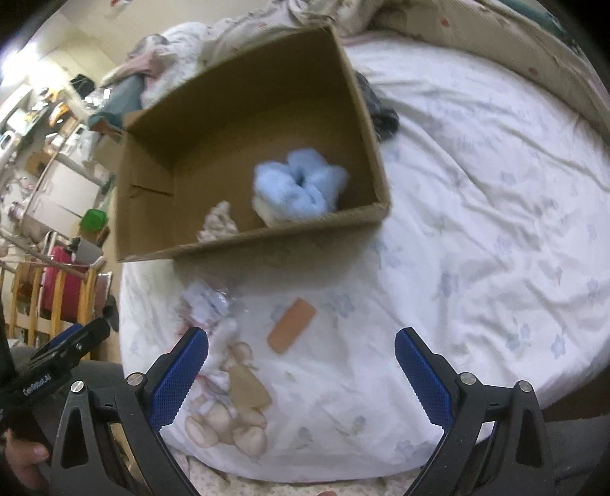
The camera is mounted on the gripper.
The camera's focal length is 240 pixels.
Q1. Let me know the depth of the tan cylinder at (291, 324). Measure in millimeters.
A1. 215 mm

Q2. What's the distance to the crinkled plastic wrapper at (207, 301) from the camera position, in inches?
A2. 9.0 in

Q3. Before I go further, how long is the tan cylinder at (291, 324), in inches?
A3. 2.2 in

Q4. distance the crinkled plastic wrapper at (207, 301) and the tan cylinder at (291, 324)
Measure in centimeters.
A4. 9.1 cm

